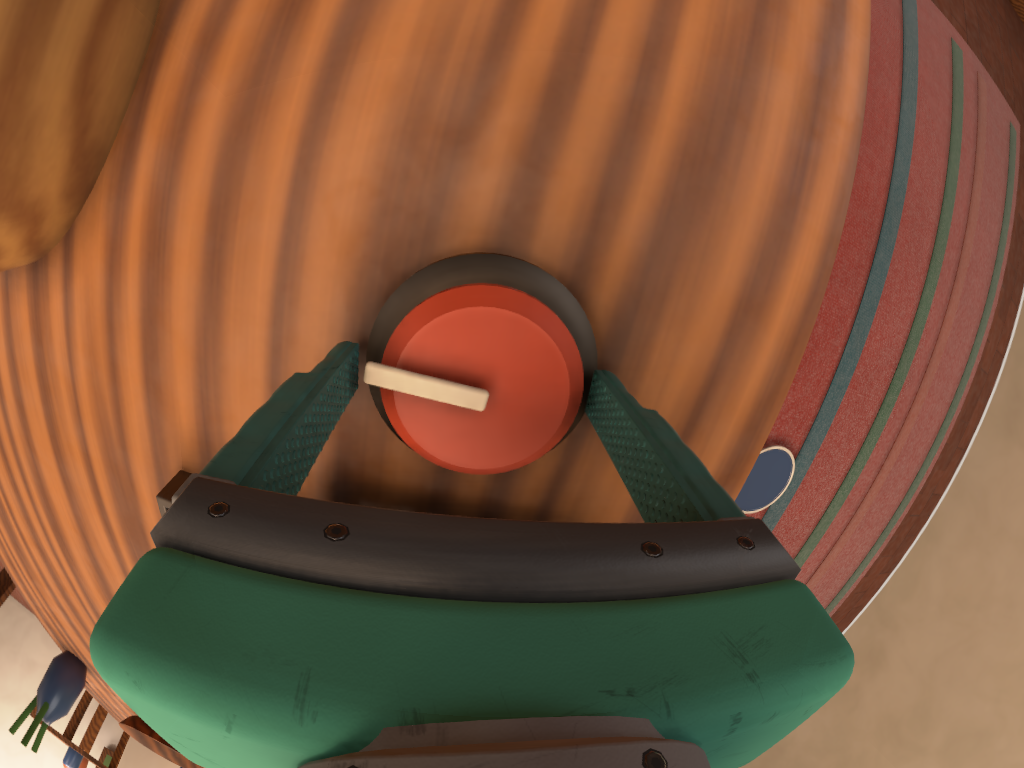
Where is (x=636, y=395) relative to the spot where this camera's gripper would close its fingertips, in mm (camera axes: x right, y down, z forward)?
(88, 9, 27)

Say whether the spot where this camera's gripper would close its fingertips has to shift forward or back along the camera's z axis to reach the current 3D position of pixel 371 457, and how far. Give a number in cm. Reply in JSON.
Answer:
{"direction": "forward", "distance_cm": 3.2}

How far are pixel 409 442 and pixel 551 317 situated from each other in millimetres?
90

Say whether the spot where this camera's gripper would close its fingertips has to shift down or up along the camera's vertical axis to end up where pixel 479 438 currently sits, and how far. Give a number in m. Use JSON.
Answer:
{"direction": "down", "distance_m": 0.028}

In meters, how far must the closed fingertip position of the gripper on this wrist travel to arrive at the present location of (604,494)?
0.118

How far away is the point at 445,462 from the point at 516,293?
88 millimetres

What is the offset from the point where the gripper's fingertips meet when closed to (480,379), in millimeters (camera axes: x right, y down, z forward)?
(4, 1, -21)

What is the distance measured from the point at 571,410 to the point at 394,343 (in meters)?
0.087

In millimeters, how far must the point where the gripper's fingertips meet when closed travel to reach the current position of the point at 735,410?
164

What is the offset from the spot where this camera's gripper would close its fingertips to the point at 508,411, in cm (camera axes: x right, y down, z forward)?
(1.6, 1.5, -1.4)

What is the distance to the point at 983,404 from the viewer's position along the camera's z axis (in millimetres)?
1318

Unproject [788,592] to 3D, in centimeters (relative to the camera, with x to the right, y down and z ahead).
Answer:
(5.3, 4.0, 6.3)

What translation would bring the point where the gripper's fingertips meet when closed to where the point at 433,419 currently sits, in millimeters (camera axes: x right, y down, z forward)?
(-18, 19, -14)

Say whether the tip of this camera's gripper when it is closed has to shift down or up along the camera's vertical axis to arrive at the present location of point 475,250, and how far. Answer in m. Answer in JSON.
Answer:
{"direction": "up", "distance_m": 0.062}

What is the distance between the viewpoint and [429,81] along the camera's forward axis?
164 mm

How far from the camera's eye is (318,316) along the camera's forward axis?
0.205 metres

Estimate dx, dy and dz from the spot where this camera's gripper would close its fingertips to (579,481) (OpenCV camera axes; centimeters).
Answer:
(5.9, 6.3, 4.7)

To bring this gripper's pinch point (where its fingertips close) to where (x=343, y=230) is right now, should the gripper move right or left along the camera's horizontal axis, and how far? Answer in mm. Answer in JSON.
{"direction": "left", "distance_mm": 66}

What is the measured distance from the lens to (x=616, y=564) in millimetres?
70

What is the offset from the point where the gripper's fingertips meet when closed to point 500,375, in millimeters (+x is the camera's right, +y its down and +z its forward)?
(13, -1, -21)
